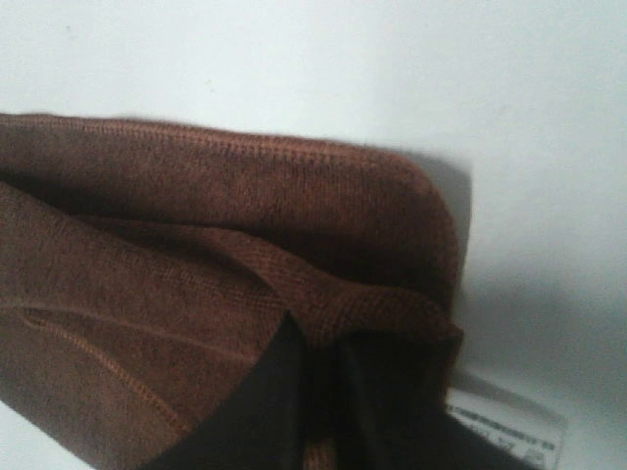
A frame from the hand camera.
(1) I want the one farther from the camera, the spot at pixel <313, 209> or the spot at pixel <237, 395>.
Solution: The spot at pixel <313, 209>.
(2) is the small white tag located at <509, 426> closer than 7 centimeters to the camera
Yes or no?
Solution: No.
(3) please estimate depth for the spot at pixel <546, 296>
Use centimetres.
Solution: Approx. 11.1 centimeters.
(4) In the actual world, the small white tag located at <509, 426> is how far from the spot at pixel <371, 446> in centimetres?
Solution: Approx. 6.9 centimeters.
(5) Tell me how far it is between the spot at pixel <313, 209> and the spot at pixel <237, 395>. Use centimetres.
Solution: Approx. 6.1 centimeters.
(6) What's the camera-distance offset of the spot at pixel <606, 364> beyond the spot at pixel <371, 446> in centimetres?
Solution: Approx. 4.1 centimeters.
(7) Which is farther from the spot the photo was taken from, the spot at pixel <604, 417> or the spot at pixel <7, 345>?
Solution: The spot at pixel <7, 345>.
